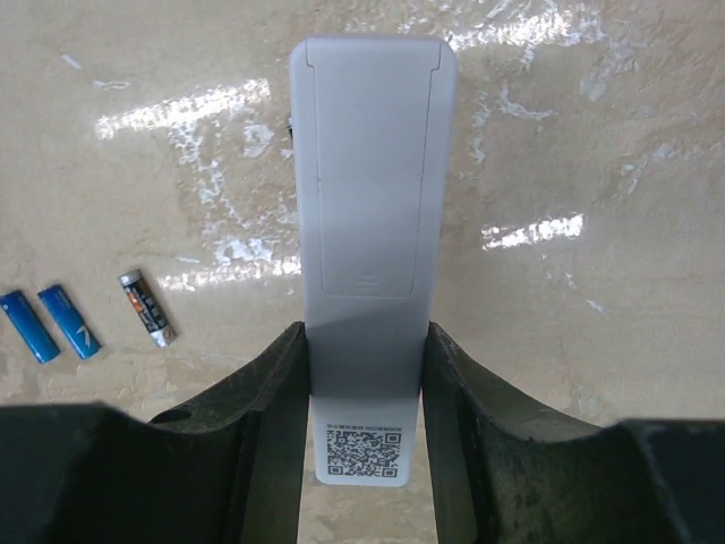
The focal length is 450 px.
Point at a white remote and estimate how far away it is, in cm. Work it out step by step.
Pixel: (368, 194)
Edges: (301, 260), (435, 262)
Size in pixels = √((435 - 301)² + (262 - 260)²) = 134 px
Physical size ≈ 3.5 cm
Depth = focal length × physical size / size in pixels = 450 × 3.5 / 134 = 11.8 cm
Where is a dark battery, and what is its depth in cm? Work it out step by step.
Pixel: (146, 307)
Edges: (128, 273), (169, 343)
Size in pixels = √((169 - 128)² + (343 - 273)²) = 81 px
Physical size ≈ 4.2 cm
Depth = focal length × physical size / size in pixels = 450 × 4.2 / 81 = 23.3 cm
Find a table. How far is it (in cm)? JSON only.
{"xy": [589, 136], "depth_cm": 17.8}
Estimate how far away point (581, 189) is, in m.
0.18
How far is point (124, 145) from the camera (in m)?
0.20
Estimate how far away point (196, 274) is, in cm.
22.5
